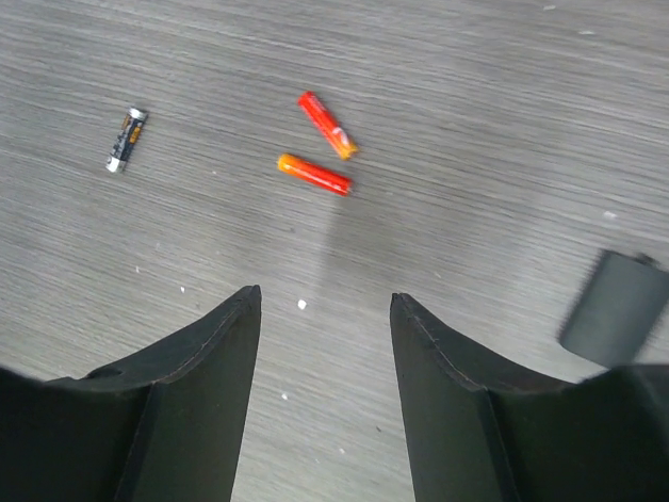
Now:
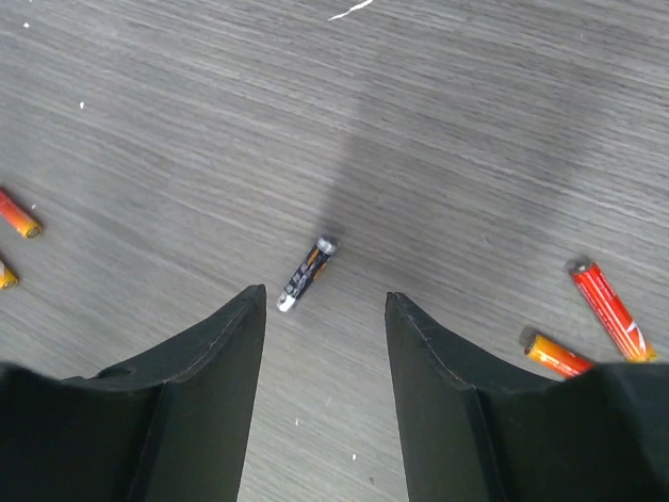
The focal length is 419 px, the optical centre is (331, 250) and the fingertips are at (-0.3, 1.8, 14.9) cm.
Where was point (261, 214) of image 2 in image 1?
[92, 102]
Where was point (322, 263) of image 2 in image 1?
[135, 127]
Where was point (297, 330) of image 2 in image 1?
[127, 190]
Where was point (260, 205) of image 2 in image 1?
[90, 94]
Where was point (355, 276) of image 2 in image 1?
[162, 137]
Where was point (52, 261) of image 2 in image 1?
out of view
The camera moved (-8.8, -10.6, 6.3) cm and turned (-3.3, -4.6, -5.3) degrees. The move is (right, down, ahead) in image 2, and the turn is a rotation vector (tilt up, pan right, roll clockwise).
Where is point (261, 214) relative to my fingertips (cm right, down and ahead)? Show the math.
Same point in image 1: (92, 102)
Lens distortion: small
Corrected for the turn = (92, 102) rotated by (3.3, 4.6, 5.3) degrees = (145, 61)
Shift in y = 61 − 214 = -153 px
Pixels from centre = 61 − 250 = -189 px
Depth = (focal length × move down − pixels from centre × move ahead) / shift = (419 × (-10.6) − (-189) × 6.3) / (-153) = (-4441.4 − (-1190.7)) / (-153) = -3250.7 / (-153) = 21.2 cm
Right of the camera = (x − centre x) × depth / focal length = (261 − 331) × 21.2 / 419 = -3.5 cm
Down from the camera = (y − centre y) × depth / focal length = (214 − 250) × 21.2 / 419 = -1.8 cm
From the fingertips = (right, down, depth) − fingertips = (-3.5, -1.8, 21.2) − (-0.3, 1.8, 14.9) = (-3.2, -3.6, 6.3) cm
Between the fingers? no
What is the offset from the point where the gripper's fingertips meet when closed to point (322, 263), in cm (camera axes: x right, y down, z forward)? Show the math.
Same point in image 1: (135, 127)
Lens distortion: small
Corrected for the turn = (135, 127) rotated by (3.3, 4.6, 5.3) degrees = (184, 89)
Shift in y = 89 − 263 = -174 px
Pixels from centre = 89 − 250 = -161 px
Depth = (focal length × move down − pixels from centre × move ahead) / shift = (419 × (-10.6) − (-161) × 6.3) / (-174) = (-4441.4 − (-1014.3)) / (-174) = -3427.1 / (-174) = 19.7 cm
Right of the camera = (x − centre x) × depth / focal length = (322 − 331) × 19.7 / 419 = -0.4 cm
Down from the camera = (y − centre y) × depth / focal length = (263 − 250) × 19.7 / 419 = 0.6 cm
From the fingertips = (right, down, depth) − fingertips = (-0.4, 0.6, 19.7) − (-0.3, 1.8, 14.9) = (-0.1, -1.2, 4.8) cm
Between the fingers? no
